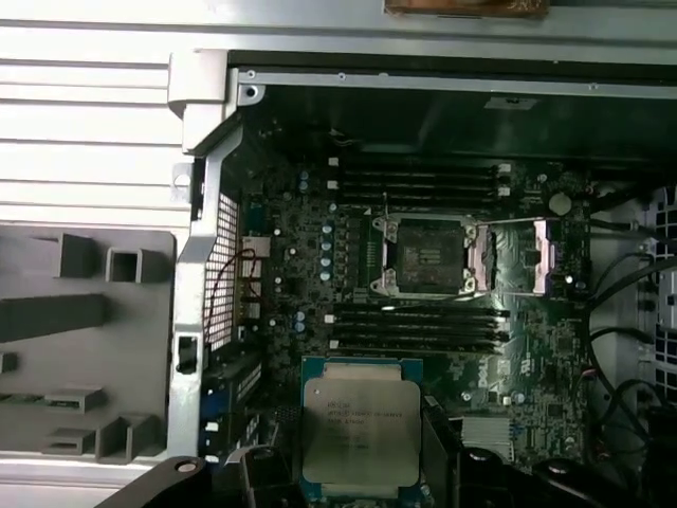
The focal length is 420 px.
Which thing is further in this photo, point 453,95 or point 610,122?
point 610,122

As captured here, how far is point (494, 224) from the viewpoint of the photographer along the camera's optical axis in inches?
14.64

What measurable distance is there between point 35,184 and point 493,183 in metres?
0.43

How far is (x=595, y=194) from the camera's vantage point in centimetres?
38.9

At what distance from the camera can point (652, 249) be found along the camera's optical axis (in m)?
0.38

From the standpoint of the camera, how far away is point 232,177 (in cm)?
30.2

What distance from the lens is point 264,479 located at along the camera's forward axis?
0.10 m

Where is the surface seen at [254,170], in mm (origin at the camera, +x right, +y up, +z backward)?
(-61, 65, -312)

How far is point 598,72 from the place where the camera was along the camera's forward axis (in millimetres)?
226

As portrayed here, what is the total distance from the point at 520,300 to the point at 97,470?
0.41m

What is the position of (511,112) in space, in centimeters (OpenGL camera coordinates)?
(11.2, 9.3, -26.6)

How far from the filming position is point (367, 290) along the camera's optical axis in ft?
1.22

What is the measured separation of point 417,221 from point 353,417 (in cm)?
24.6

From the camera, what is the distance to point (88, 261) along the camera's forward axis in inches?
15.18

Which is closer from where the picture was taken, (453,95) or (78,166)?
(453,95)

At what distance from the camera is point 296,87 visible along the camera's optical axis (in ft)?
0.76

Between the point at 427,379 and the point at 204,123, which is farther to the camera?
the point at 427,379

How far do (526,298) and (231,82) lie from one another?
11.69 inches

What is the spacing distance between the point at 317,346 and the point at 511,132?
0.23 metres

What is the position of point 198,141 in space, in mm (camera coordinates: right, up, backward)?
(-76, 65, -231)

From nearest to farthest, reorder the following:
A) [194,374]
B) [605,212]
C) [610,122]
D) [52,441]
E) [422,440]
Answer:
1. [422,440]
2. [194,374]
3. [610,122]
4. [52,441]
5. [605,212]

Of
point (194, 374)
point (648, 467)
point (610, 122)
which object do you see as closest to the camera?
point (194, 374)

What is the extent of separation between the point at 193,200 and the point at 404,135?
17.7 cm
